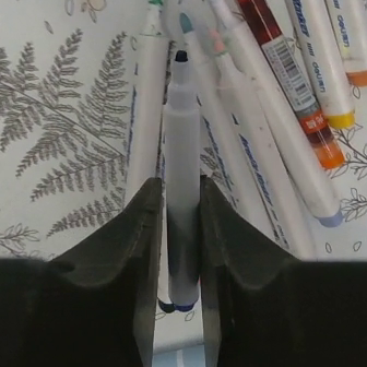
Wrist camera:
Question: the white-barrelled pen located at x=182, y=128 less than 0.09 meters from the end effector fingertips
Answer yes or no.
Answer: Yes.

